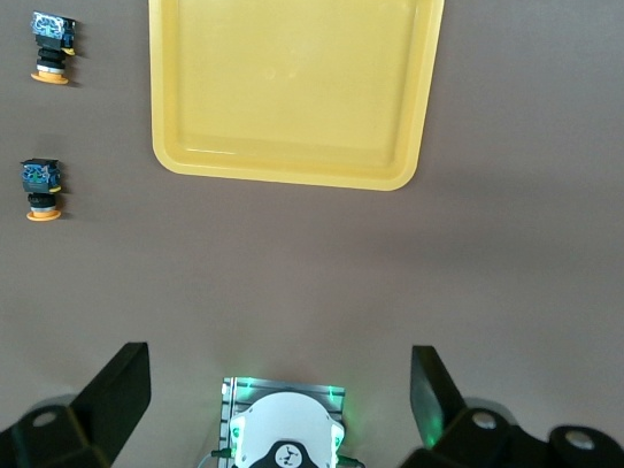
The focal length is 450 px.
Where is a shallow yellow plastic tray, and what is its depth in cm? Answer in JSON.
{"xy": [293, 60], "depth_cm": 54.6}
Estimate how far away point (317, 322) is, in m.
0.667
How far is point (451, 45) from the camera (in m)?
0.541
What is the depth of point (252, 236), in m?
0.621
